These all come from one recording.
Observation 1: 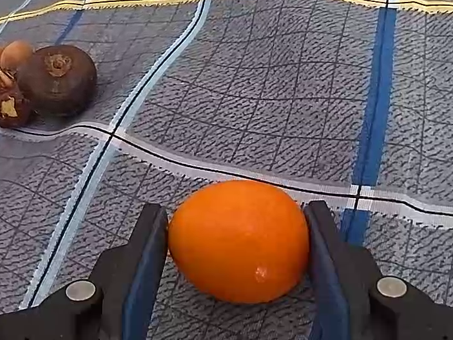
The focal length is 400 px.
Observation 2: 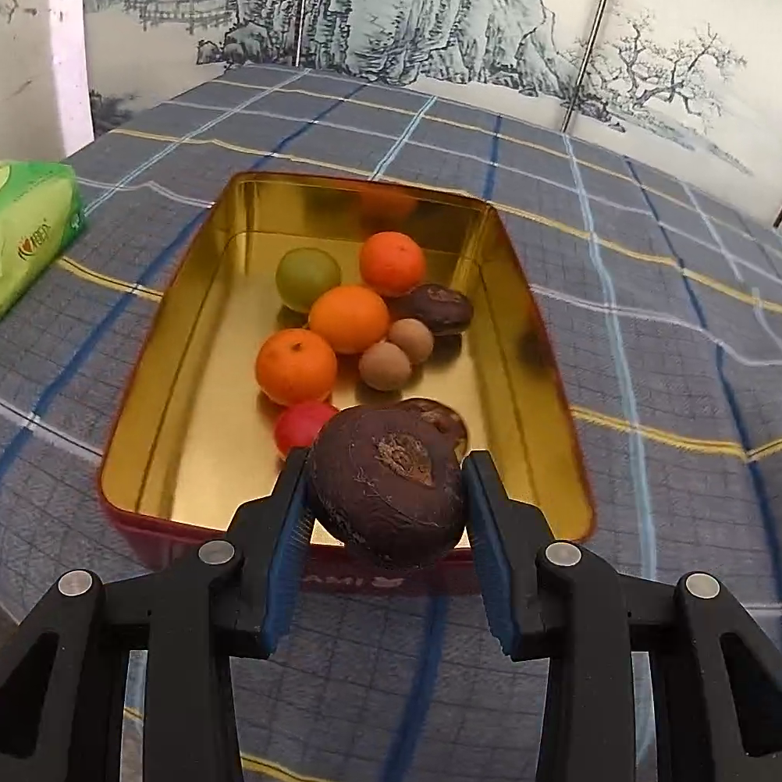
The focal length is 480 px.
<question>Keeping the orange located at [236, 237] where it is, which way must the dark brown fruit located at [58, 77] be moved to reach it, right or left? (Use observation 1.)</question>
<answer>Right.</answer>
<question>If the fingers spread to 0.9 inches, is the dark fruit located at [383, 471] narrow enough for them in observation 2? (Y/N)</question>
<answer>N.</answer>
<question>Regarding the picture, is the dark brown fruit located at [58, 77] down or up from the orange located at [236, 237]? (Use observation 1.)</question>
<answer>Up.</answer>
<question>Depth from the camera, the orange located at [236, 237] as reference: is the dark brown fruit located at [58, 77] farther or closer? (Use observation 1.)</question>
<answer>Farther.</answer>
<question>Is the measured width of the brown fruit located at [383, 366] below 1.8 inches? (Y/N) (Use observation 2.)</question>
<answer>Y.</answer>
